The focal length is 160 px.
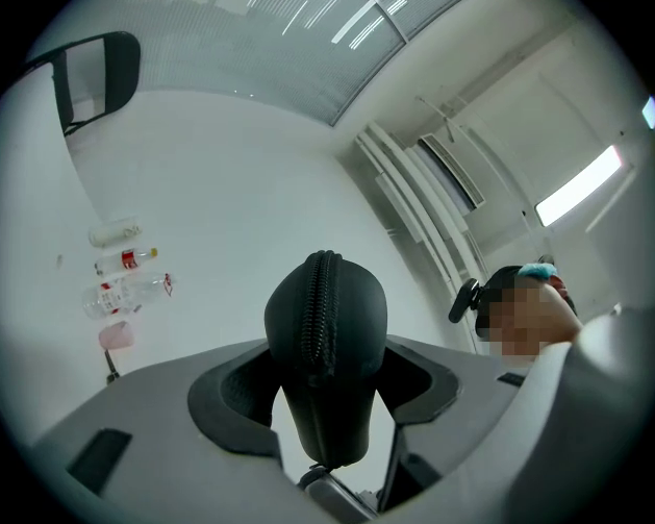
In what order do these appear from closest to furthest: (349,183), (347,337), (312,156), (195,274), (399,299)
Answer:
(347,337) < (195,274) < (399,299) < (312,156) < (349,183)

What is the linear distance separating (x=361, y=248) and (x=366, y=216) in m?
0.446

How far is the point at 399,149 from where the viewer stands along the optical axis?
1.303 m

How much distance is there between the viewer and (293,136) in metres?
1.216

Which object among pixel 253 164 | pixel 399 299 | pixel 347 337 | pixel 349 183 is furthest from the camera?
pixel 349 183

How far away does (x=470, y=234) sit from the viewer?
133.5cm

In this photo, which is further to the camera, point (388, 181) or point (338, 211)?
point (388, 181)

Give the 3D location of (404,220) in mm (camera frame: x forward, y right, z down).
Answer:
(1543, 818, -442)

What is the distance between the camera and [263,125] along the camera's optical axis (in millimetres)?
978

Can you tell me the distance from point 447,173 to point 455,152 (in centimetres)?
77.3

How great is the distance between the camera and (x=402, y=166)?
1366 millimetres

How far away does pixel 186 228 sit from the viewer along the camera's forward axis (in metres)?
0.495

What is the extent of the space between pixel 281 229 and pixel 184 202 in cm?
47.3

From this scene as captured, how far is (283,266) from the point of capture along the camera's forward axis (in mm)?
696

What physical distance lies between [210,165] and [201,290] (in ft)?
2.292

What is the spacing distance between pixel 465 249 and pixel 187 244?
189.8 cm

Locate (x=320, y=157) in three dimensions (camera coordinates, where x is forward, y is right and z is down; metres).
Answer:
(1.465, -0.076, -1.091)

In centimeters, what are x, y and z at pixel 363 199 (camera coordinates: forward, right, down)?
(156.7, 38.4, -65.9)

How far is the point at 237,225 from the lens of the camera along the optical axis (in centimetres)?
64.1

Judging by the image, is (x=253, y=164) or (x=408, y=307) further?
(x=408, y=307)

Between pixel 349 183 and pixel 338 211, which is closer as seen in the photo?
pixel 338 211

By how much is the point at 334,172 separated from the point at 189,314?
5.342 feet

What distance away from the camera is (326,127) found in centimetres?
126.8
